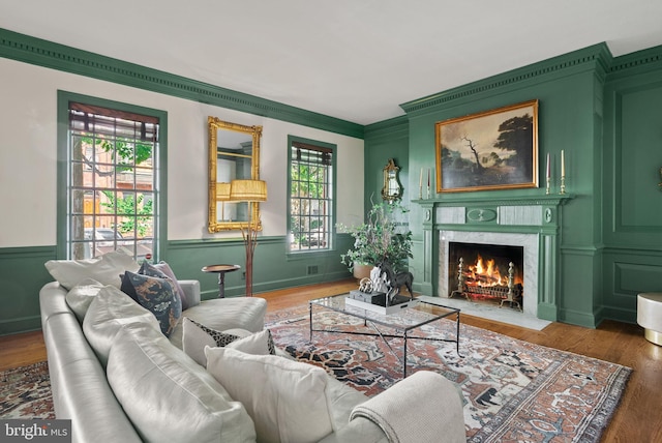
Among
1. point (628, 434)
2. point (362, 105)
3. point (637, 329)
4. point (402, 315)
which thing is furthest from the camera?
point (362, 105)

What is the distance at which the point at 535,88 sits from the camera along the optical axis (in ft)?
13.5

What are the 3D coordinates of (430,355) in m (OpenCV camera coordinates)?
(0.83, 1.11, 2.91)

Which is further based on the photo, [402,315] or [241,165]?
[241,165]

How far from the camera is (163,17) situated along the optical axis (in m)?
3.05

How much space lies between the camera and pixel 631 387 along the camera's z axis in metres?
2.40

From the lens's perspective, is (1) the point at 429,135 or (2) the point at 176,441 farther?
(1) the point at 429,135

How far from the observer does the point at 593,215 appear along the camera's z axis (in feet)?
12.1

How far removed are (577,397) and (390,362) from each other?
1.23m

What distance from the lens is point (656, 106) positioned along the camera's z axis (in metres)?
3.67

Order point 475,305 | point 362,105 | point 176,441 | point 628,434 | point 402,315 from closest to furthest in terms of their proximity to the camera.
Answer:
point 176,441, point 628,434, point 402,315, point 475,305, point 362,105

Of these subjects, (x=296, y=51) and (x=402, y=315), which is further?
(x=296, y=51)

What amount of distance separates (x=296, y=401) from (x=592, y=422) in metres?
2.05

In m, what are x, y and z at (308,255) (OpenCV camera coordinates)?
(-0.37, 0.57, 5.89)

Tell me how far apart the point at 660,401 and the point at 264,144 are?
4926 millimetres

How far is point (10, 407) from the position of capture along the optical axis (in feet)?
6.98

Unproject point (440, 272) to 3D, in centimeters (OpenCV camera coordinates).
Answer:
(156, 73, 500)

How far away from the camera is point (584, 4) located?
286 cm

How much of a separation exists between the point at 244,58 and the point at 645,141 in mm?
4415

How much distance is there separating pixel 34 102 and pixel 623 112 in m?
6.21

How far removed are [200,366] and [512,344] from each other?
304 centimetres

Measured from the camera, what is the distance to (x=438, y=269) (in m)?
5.03

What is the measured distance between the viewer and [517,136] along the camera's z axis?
166 inches
